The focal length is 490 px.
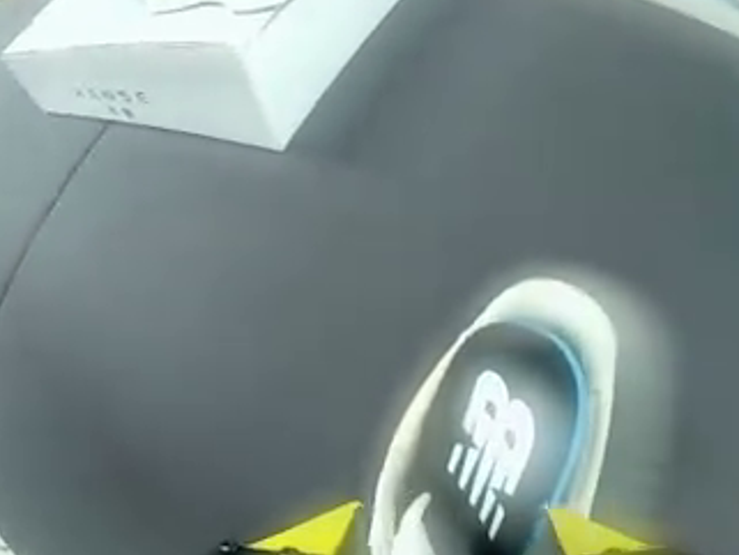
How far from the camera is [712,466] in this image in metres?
0.209

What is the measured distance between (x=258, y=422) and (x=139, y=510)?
0.349ft

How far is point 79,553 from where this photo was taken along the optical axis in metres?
0.257

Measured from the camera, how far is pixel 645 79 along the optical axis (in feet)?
1.092

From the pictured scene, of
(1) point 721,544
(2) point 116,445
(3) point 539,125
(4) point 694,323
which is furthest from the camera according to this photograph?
(3) point 539,125

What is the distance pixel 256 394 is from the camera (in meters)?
0.279

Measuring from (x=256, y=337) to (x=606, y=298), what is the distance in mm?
213

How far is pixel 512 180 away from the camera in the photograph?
30.9 centimetres

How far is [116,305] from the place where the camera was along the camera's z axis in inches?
12.94

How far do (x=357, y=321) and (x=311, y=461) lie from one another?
85mm

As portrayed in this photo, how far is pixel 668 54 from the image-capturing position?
0.343 m

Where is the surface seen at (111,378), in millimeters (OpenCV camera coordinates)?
(-185, 64, 305)

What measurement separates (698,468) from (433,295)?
18.7 centimetres

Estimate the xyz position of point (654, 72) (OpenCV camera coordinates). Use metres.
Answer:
(0.230, -0.183, 0.335)

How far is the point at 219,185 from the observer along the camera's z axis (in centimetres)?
35.2

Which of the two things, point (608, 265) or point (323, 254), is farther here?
point (323, 254)

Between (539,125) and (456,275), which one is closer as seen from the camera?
(456,275)

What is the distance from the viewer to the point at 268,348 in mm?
290

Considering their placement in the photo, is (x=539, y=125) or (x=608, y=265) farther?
(x=539, y=125)

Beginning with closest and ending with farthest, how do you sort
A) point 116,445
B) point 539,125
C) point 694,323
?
point 694,323 < point 116,445 < point 539,125

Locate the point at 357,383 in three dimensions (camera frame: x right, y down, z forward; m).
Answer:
(-0.007, 0.059, 0.270)

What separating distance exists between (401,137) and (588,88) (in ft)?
0.502

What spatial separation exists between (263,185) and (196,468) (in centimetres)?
19.6
